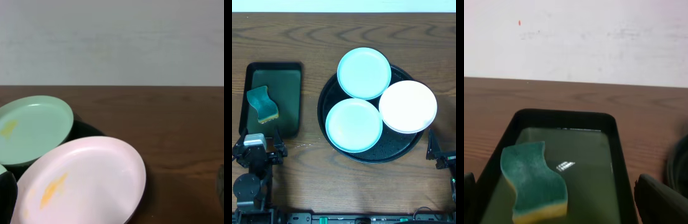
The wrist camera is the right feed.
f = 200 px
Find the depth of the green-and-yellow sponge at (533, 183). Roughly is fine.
From the viewpoint of this photo, the green-and-yellow sponge at (533, 183) is 257 mm away.

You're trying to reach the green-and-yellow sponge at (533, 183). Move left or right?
Aligning the TCP with the green-and-yellow sponge at (533, 183) requires a shift to the left.

